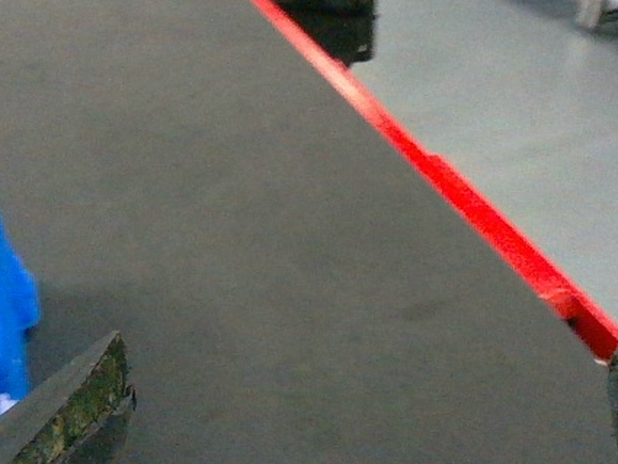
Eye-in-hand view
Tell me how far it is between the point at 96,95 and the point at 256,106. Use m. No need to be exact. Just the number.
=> 0.21
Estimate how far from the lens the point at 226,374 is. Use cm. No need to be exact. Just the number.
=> 43
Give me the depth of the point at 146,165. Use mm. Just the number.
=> 638
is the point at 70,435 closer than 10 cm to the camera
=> Yes.
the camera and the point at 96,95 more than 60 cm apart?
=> Yes.
